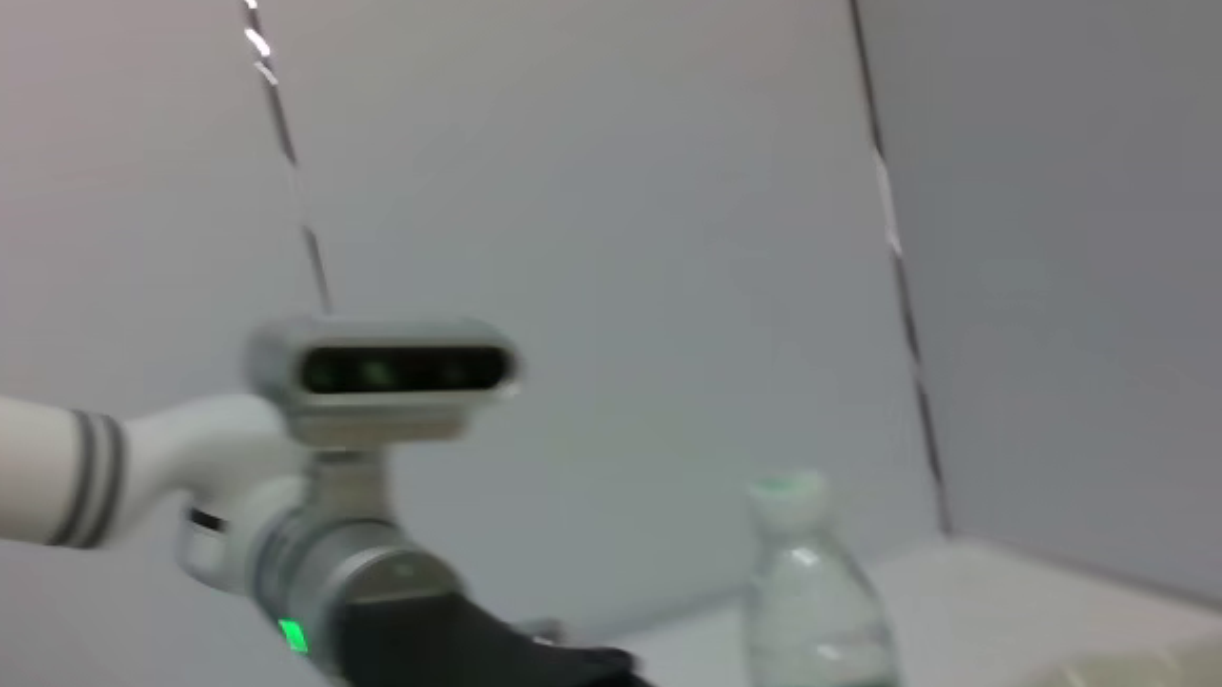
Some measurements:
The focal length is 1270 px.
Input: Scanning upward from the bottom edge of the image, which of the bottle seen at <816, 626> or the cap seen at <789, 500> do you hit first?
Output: the bottle
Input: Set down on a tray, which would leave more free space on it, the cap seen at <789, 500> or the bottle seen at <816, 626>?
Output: the cap
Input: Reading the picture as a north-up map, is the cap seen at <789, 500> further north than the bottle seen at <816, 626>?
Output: yes
